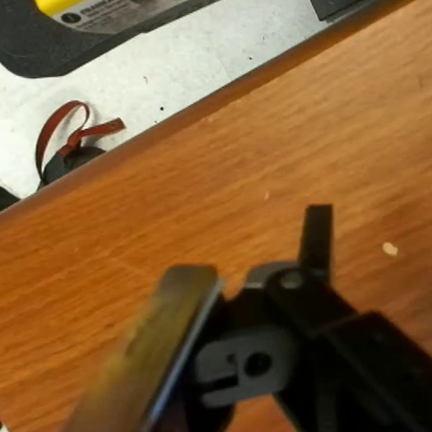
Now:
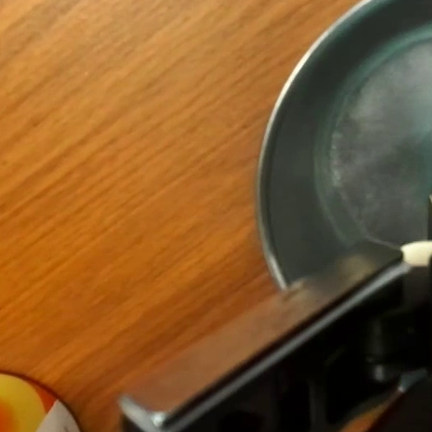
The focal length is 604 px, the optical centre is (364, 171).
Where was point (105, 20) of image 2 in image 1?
out of view
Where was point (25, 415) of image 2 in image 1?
out of view
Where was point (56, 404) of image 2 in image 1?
out of view
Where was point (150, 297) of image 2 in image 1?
out of view
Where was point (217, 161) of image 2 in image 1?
out of view
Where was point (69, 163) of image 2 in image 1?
out of view
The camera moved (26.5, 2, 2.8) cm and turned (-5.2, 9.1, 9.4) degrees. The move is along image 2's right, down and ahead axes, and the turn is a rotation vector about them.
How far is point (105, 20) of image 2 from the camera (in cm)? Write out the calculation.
In image 1: out of view, so can't triangulate
Estimated depth: about 19.1 cm
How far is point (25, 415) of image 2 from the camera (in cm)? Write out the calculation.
In image 1: out of view, so can't triangulate
Estimated depth: about 21.2 cm
